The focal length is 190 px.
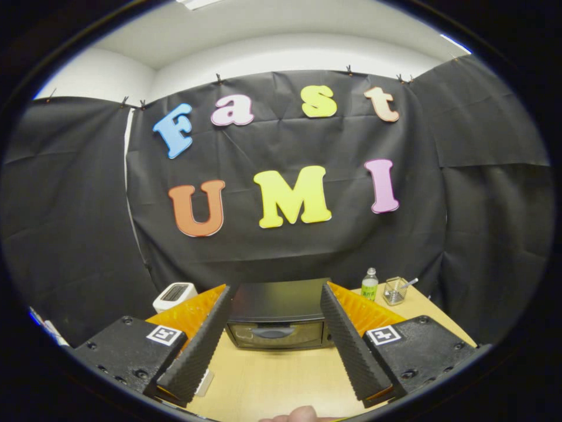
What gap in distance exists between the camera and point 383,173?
0.838 m

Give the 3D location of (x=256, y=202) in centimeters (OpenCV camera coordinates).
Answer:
(-11.3, -4.6, 87.6)

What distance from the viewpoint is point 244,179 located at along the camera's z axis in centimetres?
87.5

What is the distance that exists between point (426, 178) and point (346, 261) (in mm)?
718

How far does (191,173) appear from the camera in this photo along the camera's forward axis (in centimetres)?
85.9

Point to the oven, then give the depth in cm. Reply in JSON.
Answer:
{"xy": [276, 319], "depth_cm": 40.4}

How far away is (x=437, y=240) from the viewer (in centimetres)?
81.3

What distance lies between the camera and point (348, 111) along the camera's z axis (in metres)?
0.845

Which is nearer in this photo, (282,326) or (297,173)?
(282,326)

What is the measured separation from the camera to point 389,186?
83.9cm

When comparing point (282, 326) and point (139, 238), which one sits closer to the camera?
point (282, 326)

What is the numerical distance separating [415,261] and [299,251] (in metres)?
0.695

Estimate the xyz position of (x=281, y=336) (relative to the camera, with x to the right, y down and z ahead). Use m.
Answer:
(0.002, 0.358, 0.370)

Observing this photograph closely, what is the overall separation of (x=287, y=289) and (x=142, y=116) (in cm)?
139.0

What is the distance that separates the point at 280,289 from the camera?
554mm

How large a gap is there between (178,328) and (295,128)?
96.6 centimetres

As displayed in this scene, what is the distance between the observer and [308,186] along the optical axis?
874 millimetres

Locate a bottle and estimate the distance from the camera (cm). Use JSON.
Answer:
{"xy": [369, 285], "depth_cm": 56.1}
